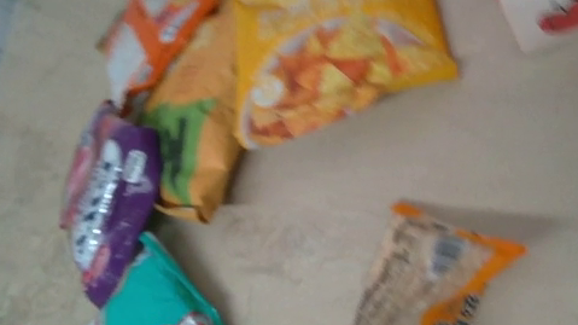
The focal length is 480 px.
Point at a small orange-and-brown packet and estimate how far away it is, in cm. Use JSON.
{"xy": [425, 292], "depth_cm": 21.7}
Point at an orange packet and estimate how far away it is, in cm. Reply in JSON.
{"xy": [153, 17], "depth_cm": 40.5}
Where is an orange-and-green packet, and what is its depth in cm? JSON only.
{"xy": [196, 135], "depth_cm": 32.2}
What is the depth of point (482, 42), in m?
0.260
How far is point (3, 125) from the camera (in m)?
0.642
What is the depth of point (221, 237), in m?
0.339
